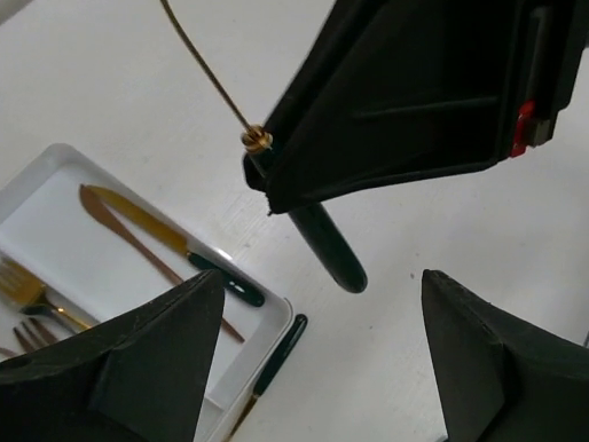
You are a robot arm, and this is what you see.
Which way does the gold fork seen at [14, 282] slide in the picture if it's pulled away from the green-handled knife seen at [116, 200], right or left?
Left.

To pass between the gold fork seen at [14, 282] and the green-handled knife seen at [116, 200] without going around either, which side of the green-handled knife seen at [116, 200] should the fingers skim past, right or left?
Left.

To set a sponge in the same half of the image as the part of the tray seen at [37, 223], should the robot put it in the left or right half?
Left.

